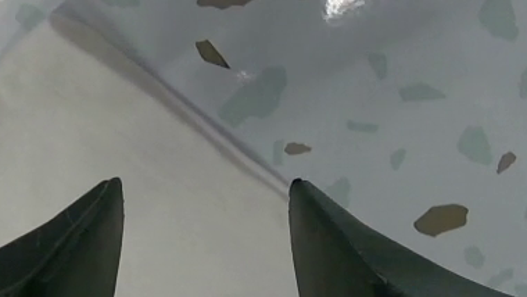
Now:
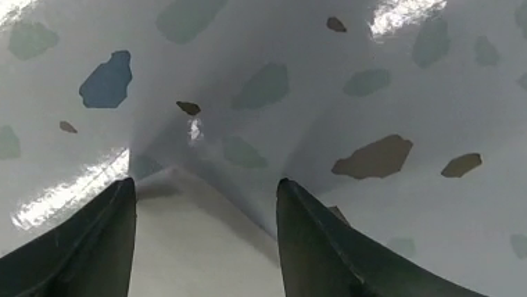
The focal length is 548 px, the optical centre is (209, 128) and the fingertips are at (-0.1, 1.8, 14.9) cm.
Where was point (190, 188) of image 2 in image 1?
[73, 35]
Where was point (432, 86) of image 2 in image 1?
out of view
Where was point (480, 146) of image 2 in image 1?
out of view
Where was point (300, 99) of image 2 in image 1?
out of view
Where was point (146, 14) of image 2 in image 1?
out of view
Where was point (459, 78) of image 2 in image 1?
out of view
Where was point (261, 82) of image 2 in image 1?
out of view
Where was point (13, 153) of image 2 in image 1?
out of view
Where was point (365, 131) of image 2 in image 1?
out of view
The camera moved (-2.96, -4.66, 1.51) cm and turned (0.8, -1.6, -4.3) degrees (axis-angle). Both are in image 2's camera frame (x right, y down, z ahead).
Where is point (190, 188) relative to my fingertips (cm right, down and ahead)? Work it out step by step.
In image 1: (73, 35)
Lens distortion: small
With the camera's turn undone = (73, 35) rotated by (-0.8, 1.6, 4.3) degrees = (96, 34)
Disparity in y = 34 - 188 = -154 px
Pixels from centre = 34 - 128 = -94 px
Depth = (focal length * move down - pixels from centre * move ahead) / disparity = (548 * (-4.66) - (-94) * 1.51) / (-154) = (-2553.68 - (-141.94)) / (-154) = -2411.74 / (-154) = 15.7 cm
Right of the camera = (x - centre x) * depth / focal length = (190 - 209) * 15.7 / 548 = -0.5 cm
Down from the camera = (y - centre y) * depth / focal length = (188 - 128) * 15.7 / 548 = 1.7 cm
From the fingertips = (right, down, depth) - fingertips = (-0.5, 1.7, 15.7) - (-0.1, 1.8, 14.9) = (-0.4, -0.1, 0.8) cm
Would closing now pinch that exact spot? yes
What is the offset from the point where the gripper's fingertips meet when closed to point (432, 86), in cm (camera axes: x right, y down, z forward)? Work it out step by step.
In image 1: out of view, so can't triangulate
Depth by eye: about 13.4 cm
Right of the camera = (x - centre x) * depth / focal length = (432 - 209) * 13.4 / 548 = 5.5 cm
Down from the camera = (y - centre y) * depth / focal length = (86 - 128) * 13.4 / 548 = -1.0 cm
From the fingertips = (right, down, depth) - fingertips = (5.5, -1.0, 13.4) - (-0.1, 1.8, 14.9) = (5.6, -2.8, -1.5) cm
Would closing now pinch that exact spot? no
